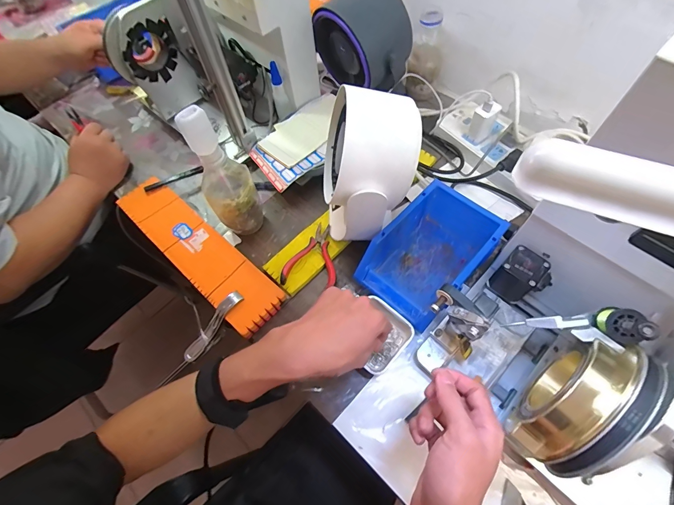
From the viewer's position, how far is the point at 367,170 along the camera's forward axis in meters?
0.39

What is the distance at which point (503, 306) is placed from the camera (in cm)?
42.2

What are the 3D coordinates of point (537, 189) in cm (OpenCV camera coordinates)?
(7.5, -2.4, 12.6)

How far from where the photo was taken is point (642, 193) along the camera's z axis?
115 millimetres

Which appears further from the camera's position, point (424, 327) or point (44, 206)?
point (44, 206)

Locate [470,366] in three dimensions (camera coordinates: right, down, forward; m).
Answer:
(0.166, 0.141, 0.415)

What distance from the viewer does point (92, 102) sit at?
86.9cm

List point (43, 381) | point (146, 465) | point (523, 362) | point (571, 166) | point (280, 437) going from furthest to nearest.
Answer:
1. point (43, 381)
2. point (280, 437)
3. point (523, 362)
4. point (146, 465)
5. point (571, 166)

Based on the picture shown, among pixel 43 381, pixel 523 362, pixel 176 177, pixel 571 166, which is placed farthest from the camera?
pixel 43 381

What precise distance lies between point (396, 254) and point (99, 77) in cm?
91.7

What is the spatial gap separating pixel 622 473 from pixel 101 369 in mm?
1023

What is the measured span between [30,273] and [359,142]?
0.56 metres

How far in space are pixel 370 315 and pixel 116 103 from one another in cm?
84.2

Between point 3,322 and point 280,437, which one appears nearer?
point 280,437

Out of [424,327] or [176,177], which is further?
[176,177]

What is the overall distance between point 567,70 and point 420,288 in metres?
0.41

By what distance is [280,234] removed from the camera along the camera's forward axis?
1.855 feet

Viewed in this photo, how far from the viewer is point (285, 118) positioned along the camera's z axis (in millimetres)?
646

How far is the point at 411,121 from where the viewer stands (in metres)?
0.39

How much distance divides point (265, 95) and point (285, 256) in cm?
32.8

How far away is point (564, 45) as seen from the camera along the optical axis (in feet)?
1.66

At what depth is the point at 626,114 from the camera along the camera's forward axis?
0.21m

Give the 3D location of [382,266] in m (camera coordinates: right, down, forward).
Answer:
(0.069, 0.021, 0.508)
